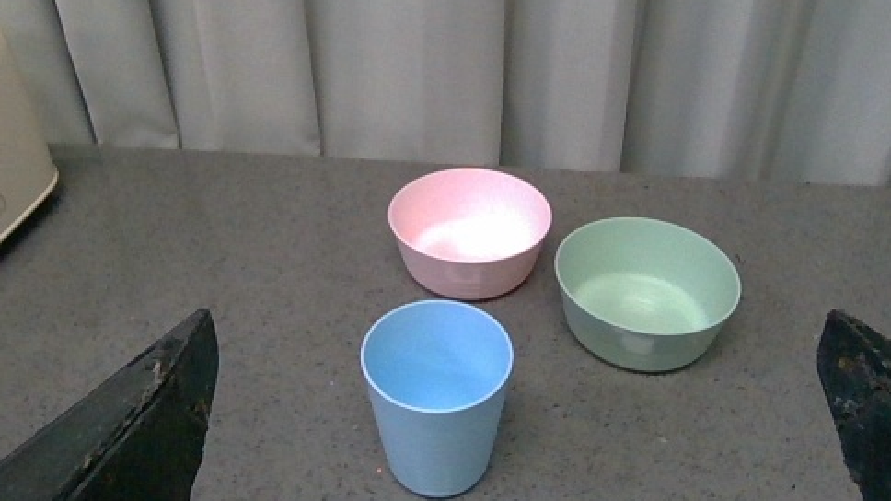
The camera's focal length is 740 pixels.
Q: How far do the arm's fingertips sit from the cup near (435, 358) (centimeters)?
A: 32.4 centimeters
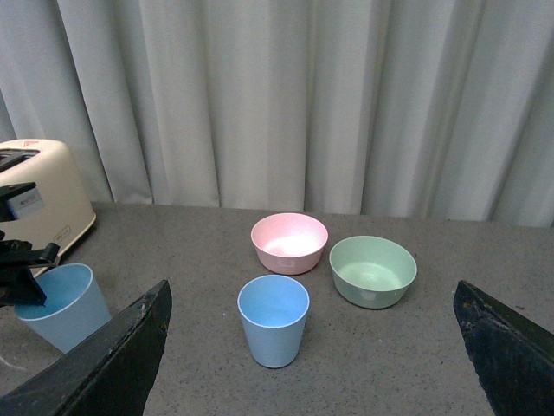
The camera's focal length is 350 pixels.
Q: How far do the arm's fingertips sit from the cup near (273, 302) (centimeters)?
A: 32.4 centimeters
